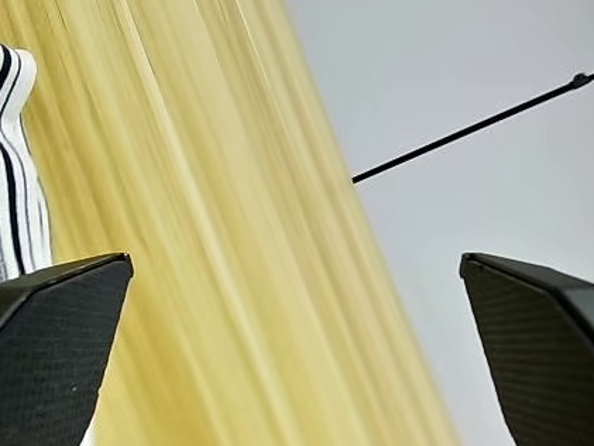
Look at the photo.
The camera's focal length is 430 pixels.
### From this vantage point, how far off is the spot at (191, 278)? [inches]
~10.6 inches

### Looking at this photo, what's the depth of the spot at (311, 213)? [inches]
~20.0 inches

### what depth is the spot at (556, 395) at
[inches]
~2.7 inches

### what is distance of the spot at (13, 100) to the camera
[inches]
~8.1 inches

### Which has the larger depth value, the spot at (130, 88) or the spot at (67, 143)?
the spot at (130, 88)

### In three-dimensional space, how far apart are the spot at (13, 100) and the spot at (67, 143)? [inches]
~1.1 inches

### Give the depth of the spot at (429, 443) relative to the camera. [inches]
~22.5 inches

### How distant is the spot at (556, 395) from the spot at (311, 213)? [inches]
~17.4 inches

